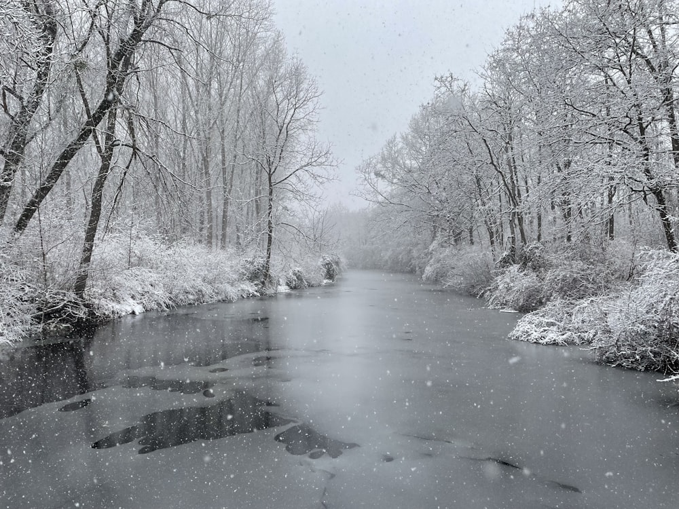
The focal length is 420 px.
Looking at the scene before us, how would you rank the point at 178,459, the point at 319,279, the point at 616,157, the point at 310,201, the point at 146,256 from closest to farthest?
the point at 178,459 → the point at 616,157 → the point at 146,256 → the point at 310,201 → the point at 319,279

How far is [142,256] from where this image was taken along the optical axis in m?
14.3

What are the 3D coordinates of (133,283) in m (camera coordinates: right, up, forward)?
(-6.44, -0.90, 13.06)

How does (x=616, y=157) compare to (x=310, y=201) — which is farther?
(x=310, y=201)

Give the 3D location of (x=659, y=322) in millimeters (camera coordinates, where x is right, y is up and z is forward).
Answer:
(4864, -1026, 6352)

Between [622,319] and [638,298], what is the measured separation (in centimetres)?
44

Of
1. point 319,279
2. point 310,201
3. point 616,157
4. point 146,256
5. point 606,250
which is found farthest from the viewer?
point 319,279

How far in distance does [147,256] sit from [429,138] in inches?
626

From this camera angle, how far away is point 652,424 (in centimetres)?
473

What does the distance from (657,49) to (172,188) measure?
1161cm

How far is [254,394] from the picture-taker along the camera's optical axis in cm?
570

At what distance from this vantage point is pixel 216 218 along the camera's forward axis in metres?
24.5

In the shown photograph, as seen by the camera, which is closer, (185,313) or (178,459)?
(178,459)

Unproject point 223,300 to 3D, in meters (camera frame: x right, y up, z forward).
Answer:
(-4.50, -1.78, 16.27)

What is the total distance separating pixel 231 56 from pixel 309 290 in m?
12.8

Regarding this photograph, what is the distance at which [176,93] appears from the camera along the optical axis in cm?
2302

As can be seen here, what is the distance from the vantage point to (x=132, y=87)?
16891 mm

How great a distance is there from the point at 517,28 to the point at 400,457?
1589cm

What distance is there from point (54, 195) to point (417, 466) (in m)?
14.5

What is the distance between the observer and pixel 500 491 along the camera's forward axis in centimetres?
337

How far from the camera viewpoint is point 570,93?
9.27 m

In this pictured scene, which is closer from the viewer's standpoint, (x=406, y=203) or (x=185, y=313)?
(x=185, y=313)

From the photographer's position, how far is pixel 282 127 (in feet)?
66.5
